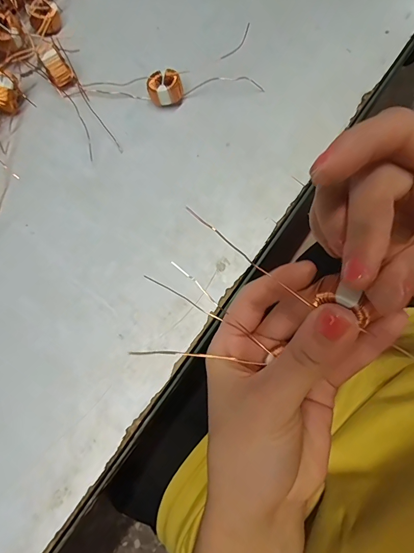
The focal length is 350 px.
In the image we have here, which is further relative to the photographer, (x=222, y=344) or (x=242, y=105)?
(x=242, y=105)

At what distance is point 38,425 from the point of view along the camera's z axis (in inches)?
8.34

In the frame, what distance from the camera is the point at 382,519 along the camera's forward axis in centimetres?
18.3

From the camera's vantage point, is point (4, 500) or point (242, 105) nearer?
point (4, 500)

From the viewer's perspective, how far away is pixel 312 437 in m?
0.18

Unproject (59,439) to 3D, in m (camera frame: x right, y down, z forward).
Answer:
(-0.087, 0.097, 0.211)

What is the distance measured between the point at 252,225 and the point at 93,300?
11.7cm

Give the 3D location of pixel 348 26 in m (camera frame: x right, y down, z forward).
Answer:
(0.114, -0.200, 0.282)

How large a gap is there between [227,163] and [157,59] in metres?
0.10

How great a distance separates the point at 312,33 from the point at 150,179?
0.589 feet

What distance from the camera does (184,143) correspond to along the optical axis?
0.26 meters

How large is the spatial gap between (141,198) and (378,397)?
228mm

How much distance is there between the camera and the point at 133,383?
21.7 centimetres

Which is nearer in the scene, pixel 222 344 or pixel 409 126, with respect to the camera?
pixel 409 126

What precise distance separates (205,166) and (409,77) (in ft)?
3.74

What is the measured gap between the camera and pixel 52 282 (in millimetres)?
232

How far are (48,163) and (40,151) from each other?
1.2cm

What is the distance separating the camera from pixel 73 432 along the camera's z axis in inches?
8.31

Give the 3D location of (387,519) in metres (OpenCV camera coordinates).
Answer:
(0.093, 0.126, 0.182)

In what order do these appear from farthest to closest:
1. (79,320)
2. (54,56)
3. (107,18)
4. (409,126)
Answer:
(107,18), (54,56), (79,320), (409,126)

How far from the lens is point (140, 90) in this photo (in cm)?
26.4

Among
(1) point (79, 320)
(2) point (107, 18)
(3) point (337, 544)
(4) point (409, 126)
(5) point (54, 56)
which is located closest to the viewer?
(4) point (409, 126)

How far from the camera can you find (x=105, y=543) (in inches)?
32.13
